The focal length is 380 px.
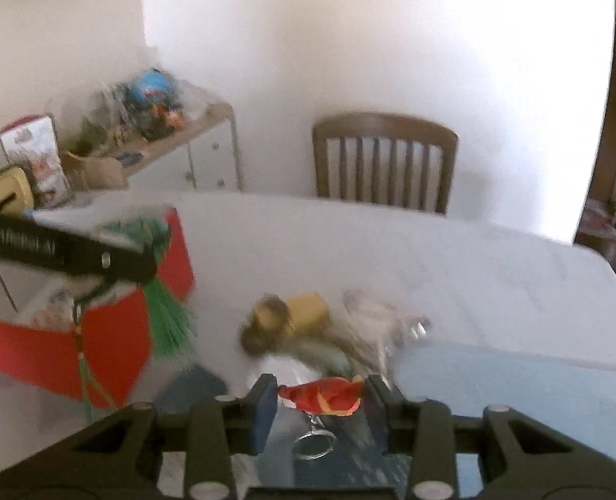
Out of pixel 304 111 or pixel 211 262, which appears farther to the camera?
pixel 304 111

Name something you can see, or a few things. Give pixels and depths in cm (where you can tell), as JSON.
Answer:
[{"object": "yellow block", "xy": [305, 311], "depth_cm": 32.7}, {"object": "crinkled foil bag", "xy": [382, 314], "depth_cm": 31.7}, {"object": "red box", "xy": [114, 337], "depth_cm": 27.4}, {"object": "table", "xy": [509, 304], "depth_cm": 36.3}, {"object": "green tassel", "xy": [170, 327], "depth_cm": 22.2}, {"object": "metal ring", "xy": [313, 444]}]

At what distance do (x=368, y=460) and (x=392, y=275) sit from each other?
0.745 ft

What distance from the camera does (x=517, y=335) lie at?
0.325 meters

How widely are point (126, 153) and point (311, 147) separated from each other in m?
0.534

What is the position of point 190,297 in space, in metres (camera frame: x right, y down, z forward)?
(-0.129, 0.049, 0.400)

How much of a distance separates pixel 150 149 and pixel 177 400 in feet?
2.363

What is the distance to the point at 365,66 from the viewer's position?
0.948 m

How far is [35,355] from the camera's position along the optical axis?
0.819 ft

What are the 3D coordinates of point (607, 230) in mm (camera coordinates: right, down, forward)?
(1742, -173, 1723)

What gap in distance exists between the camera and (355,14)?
2.857 feet

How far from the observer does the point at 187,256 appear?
1.278ft

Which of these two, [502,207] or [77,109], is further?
[502,207]

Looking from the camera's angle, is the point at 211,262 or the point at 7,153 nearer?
the point at 211,262

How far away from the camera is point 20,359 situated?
0.261 m

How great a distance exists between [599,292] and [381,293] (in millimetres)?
287

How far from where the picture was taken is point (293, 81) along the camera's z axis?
1.017 m

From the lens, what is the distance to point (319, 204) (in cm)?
56.9
